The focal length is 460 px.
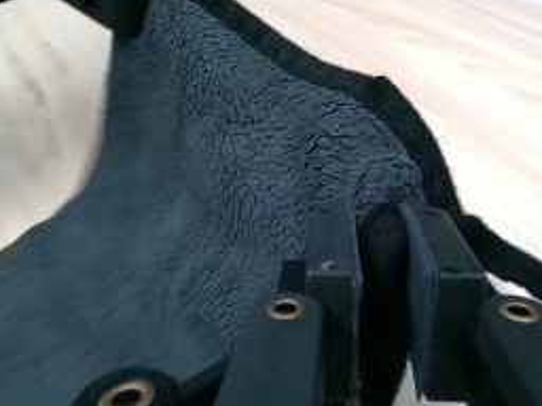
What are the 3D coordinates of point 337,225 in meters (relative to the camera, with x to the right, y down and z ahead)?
(0.013, 0.004, 0.090)

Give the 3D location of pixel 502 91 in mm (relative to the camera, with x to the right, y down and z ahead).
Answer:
(138, -67, 259)

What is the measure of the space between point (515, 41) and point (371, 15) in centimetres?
10.7

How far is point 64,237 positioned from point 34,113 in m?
0.132

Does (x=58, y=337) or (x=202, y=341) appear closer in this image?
(x=202, y=341)

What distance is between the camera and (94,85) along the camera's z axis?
0.342 m

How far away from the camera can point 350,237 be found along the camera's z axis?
0.276 feet

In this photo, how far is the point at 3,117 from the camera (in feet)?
1.095

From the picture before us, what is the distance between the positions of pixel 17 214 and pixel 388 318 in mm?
238

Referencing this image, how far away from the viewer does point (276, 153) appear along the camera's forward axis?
0.469 ft

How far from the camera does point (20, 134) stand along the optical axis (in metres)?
0.316

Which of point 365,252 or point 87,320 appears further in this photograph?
point 87,320

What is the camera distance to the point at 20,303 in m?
0.218

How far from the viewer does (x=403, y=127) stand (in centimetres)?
11.7

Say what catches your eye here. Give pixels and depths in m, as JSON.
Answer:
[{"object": "cloth", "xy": [231, 185], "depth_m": 0.164}]

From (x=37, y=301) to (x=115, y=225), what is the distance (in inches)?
1.82

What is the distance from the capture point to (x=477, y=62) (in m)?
0.282

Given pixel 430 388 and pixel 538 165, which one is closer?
pixel 430 388
